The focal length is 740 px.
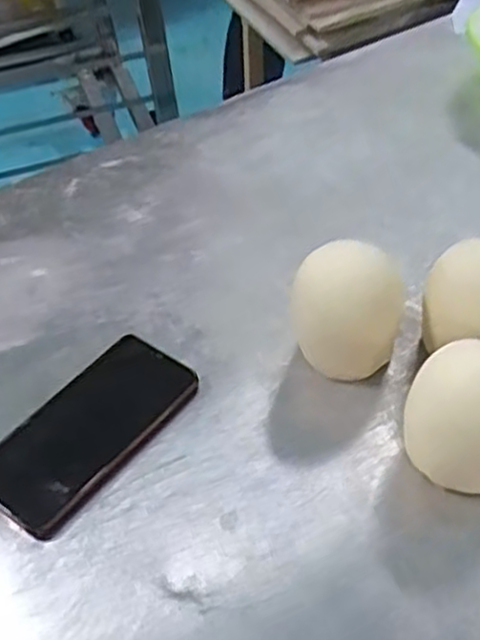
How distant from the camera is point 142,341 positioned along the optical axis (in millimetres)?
578

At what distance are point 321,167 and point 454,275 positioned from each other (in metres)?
0.25

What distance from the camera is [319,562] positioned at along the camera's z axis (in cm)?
44.6

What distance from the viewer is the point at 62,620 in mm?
431

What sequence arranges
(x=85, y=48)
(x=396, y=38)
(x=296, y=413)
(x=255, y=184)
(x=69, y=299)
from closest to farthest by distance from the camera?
(x=296, y=413) → (x=69, y=299) → (x=255, y=184) → (x=396, y=38) → (x=85, y=48)

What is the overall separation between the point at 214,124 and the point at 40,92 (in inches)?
54.16

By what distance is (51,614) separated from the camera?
17.07 inches

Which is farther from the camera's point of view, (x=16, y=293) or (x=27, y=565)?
(x=16, y=293)

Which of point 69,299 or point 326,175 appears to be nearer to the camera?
point 69,299

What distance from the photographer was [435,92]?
0.79 metres

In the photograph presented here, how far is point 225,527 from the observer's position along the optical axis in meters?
0.47

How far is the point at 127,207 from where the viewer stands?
696mm

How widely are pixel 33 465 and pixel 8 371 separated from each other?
0.319 feet

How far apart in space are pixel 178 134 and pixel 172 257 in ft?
0.54

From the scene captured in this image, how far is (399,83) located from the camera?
80.2cm

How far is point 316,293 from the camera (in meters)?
0.50

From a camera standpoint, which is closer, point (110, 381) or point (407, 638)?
point (407, 638)

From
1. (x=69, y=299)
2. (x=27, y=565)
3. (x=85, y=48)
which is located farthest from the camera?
(x=85, y=48)

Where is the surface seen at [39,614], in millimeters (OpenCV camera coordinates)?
(-119, 175, 435)

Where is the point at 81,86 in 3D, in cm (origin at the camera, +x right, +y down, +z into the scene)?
(-40.1, -59.2, 203.9)

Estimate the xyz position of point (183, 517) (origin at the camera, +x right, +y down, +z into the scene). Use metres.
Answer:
(-0.036, 0.127, 0.471)

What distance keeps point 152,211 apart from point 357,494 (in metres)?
0.34
